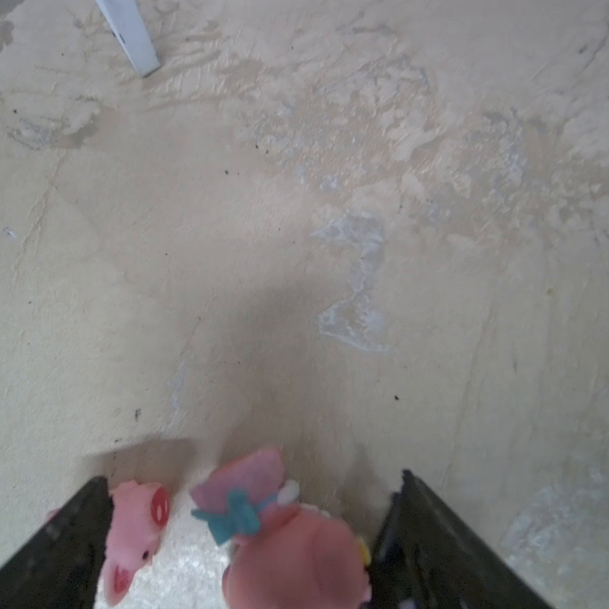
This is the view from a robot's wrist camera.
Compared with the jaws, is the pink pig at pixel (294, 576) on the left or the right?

It's right for the pink pig at pixel (294, 576).

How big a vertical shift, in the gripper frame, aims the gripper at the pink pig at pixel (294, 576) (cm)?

Roughly 3.5 cm down.

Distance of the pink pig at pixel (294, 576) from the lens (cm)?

11.2 cm, roughly.

